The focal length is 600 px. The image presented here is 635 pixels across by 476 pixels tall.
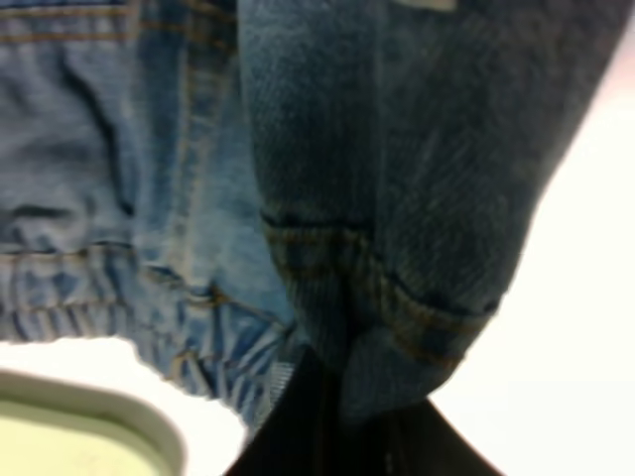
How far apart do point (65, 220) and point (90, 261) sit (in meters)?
0.01

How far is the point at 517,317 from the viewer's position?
21.5 centimetres

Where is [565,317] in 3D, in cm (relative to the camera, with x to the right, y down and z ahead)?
(8.8, 2.9, 21.6)

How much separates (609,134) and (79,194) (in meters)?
0.16

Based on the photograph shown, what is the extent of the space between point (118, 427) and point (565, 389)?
17.0cm

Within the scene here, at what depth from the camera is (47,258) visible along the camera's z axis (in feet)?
0.61

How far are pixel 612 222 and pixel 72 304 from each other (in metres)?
0.18

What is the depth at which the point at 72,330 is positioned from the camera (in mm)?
203

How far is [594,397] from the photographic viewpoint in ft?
0.77

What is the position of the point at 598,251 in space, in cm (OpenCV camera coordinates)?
(9.4, 0.6, 20.3)

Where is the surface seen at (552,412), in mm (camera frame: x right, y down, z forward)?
(92, 69, 238)

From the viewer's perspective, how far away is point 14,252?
0.18 meters

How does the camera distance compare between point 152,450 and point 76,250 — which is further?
point 152,450

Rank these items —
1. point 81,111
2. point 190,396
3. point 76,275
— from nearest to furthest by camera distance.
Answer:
1. point 81,111
2. point 76,275
3. point 190,396

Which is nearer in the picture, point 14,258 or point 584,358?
point 14,258

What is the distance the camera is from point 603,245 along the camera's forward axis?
7.96 inches

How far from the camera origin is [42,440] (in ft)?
0.77

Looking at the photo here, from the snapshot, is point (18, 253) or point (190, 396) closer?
point (18, 253)

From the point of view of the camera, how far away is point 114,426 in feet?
0.75

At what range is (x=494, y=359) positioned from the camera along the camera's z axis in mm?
224

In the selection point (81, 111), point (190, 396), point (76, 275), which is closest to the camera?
point (81, 111)

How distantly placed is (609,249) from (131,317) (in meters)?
0.16

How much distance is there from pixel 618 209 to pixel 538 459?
11.4 cm
